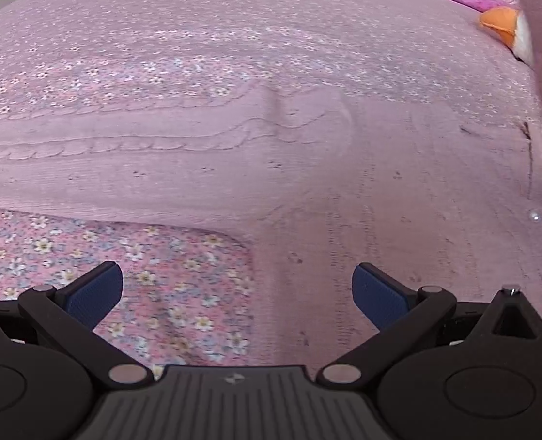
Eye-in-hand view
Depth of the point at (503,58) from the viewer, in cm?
Around 52.5 centimeters

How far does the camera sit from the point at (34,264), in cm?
Around 18.5 centimeters

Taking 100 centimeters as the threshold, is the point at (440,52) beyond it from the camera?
No

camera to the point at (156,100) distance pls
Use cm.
Around 30.3 centimeters

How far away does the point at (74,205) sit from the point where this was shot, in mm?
Around 218 millimeters

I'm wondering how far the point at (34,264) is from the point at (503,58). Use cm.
Around 74.5 centimeters

